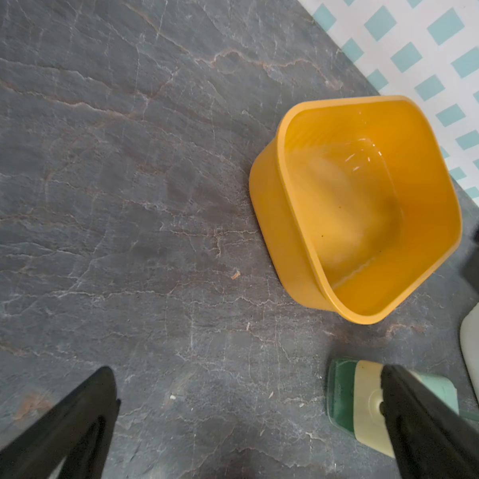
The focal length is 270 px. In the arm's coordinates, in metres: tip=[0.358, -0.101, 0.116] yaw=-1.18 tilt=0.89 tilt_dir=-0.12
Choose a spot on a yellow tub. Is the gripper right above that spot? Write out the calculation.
Yellow tub: pixel (352, 193)
Going straight down, the gripper lands at: (166, 351)
Gap right in the image ≈ 0.199 m
Gap up in the image ≈ 0.148 m
Image right, in the arm's axes = (cos(yaw), sin(yaw)) = (cos(-1.18), sin(-1.18)) = (0.381, -0.925)
Image up, in the arm's axes = (-sin(yaw), cos(yaw)) = (0.925, 0.381)
Move = gap right · image right + gap up · image up = 0.199 · (0.381, -0.925) + 0.148 · (0.925, 0.381) = (0.213, -0.128) m
Goal = tip + move = (0.358, -0.101) + (0.213, -0.128) = (0.571, -0.229) m
Distance to move = √(0.213² + (-0.128)²) = 0.249 m
Lined up (within 0.02 m)? 0.249 ≥ 0.02, so no
